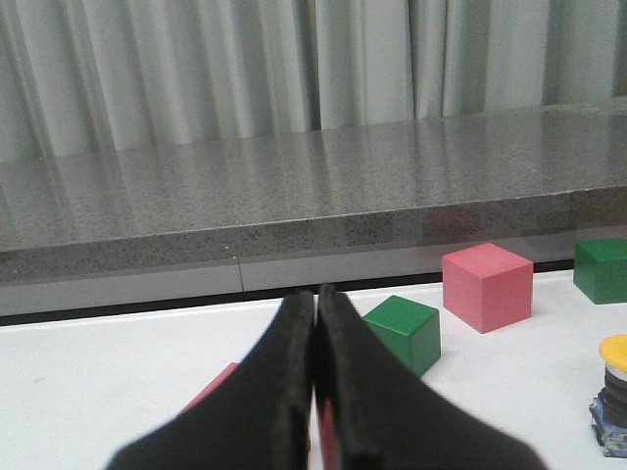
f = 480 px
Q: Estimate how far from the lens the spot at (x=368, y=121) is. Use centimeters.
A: 115.1 cm.
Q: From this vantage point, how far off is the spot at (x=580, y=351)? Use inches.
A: 16.7 in.
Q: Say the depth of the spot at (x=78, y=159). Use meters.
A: 1.109 m.
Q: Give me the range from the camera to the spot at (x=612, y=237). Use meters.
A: 0.549 m.
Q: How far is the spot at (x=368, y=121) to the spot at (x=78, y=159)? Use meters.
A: 0.678 m.
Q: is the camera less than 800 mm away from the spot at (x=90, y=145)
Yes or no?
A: No.
